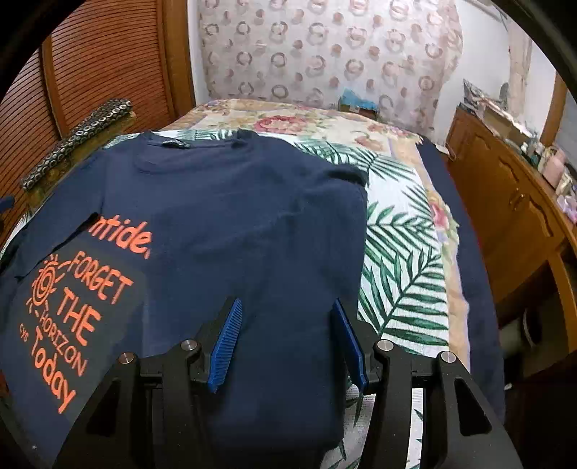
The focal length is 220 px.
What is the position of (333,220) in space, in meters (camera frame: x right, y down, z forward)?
(0.030, -0.017, 0.145)

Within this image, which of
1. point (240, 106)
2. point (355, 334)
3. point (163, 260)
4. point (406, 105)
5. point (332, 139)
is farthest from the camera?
point (406, 105)

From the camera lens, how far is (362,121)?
1023mm

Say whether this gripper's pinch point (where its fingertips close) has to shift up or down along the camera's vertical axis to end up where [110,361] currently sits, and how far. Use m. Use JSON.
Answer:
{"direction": "down", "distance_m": 0.028}

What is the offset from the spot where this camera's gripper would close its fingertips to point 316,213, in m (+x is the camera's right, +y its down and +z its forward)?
(0.018, -0.059, 0.019)

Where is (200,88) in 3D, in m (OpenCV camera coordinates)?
(-0.840, -1.521, 1.664)

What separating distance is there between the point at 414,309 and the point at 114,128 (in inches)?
21.98

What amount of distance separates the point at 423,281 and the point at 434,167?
0.924m

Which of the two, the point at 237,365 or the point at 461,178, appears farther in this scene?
the point at 461,178

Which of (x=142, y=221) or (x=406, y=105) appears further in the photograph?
(x=406, y=105)

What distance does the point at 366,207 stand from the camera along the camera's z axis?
15.4 centimetres

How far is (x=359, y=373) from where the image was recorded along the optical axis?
0.209 feet

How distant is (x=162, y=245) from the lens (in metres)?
0.138

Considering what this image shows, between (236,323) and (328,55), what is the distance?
1952 mm

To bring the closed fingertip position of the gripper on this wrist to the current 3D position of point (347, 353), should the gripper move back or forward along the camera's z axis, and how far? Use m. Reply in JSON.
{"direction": "back", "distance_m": 0.048}

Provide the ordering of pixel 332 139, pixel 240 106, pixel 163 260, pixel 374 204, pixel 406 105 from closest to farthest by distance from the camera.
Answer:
pixel 163 260
pixel 374 204
pixel 332 139
pixel 240 106
pixel 406 105

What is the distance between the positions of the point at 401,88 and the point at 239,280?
1.936m

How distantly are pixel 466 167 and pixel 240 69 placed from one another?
1.979 metres

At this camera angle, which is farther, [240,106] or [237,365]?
[240,106]

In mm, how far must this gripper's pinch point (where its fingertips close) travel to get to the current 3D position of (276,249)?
36

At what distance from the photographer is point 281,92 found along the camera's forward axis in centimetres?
159.1

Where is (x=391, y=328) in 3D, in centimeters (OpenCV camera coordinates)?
(5.4, 4.2, 10.3)

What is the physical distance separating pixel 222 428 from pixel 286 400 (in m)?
0.031

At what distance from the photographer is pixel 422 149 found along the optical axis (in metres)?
0.884

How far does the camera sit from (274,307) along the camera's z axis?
111 millimetres

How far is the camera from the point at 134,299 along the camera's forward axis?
11.1cm

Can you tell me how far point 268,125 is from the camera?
0.904 metres
